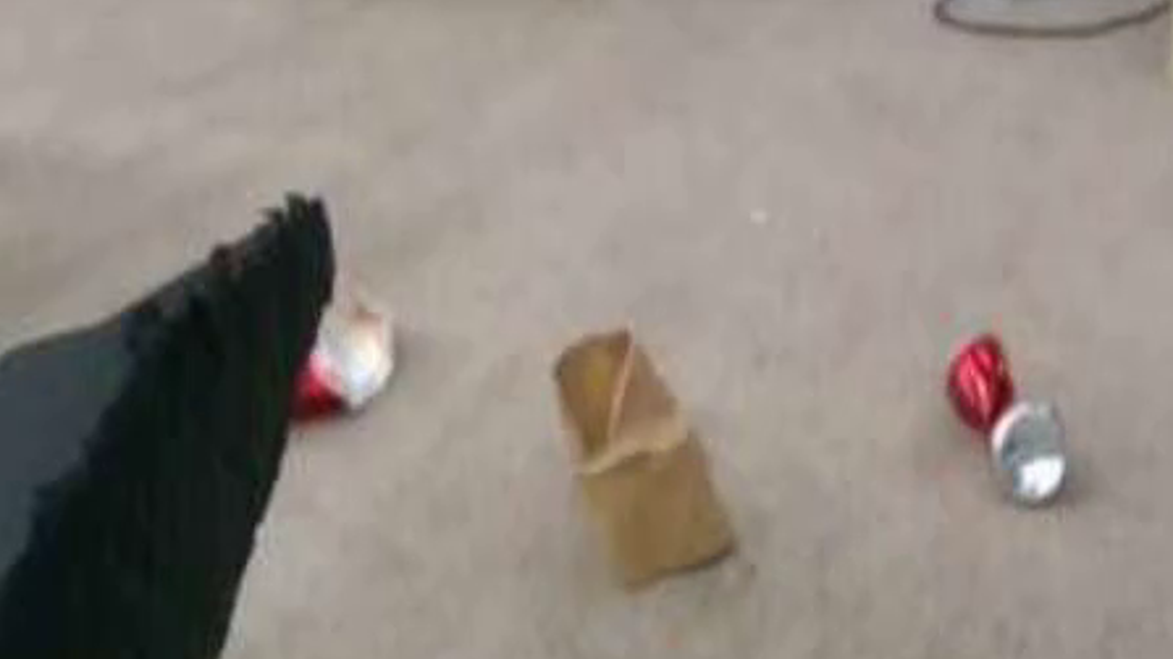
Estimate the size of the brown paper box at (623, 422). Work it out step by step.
Physical span: about 16.9 cm
Endpoints: (589, 337), (682, 571)
Apparent span = sqrt((682 - 589)^2 + (571 - 337)^2) = 252 px
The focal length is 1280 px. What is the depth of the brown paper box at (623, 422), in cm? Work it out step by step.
Distance from the camera = focal length * physical span / apparent span = 1280 * 16.9 / 252 = 85.8 cm
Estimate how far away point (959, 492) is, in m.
0.948
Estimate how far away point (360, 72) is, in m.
1.809
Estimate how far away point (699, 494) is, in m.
0.861
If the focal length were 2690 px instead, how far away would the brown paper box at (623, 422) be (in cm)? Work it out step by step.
Distance from the camera = focal length * physical span / apparent span = 2690 * 16.9 / 252 = 180.4 cm
